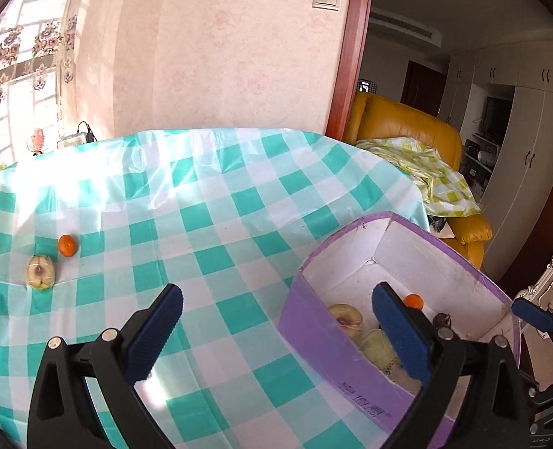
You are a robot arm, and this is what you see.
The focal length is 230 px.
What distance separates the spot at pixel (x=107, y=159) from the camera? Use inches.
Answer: 14.0 inches
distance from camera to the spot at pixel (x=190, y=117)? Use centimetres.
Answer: 83.8 centimetres
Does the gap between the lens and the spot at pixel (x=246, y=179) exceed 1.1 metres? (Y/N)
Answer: N
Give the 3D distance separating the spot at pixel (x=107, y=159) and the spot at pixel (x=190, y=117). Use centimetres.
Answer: 57.7 centimetres
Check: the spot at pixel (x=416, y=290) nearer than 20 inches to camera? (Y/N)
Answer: Y
